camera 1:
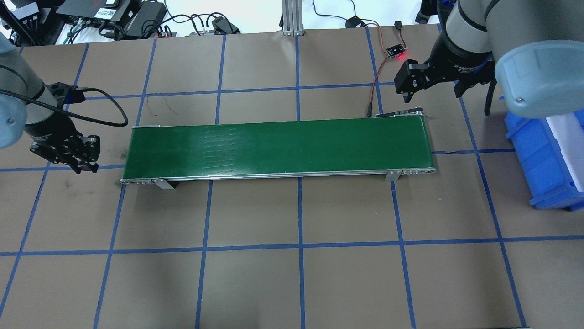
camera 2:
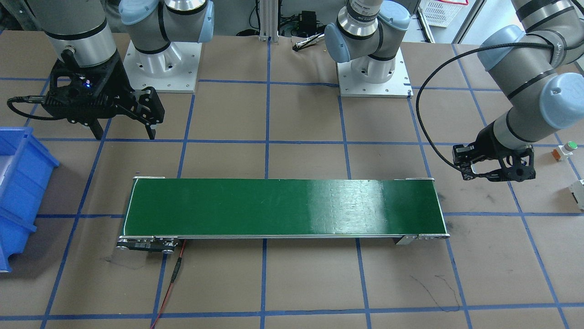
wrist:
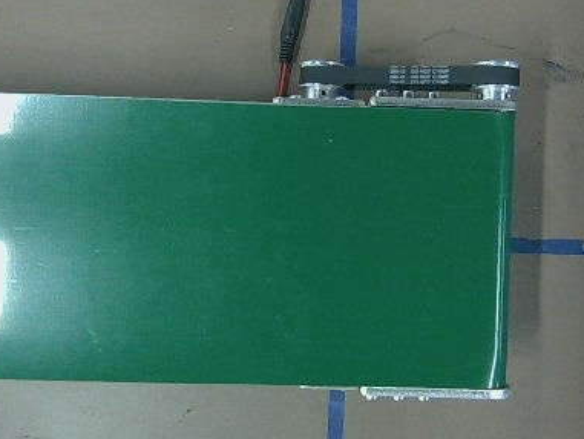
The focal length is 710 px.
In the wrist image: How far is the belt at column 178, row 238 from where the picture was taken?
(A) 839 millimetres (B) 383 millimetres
B
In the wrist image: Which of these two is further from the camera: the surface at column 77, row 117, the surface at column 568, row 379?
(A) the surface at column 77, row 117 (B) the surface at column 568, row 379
B
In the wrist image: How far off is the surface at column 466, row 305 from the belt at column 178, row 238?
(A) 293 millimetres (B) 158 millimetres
B
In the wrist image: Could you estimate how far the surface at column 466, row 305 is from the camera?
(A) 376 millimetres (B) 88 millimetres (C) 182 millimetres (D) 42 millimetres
A
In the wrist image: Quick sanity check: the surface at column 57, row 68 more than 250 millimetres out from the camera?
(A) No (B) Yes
B
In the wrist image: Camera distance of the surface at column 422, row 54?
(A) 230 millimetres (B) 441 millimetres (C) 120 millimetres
B
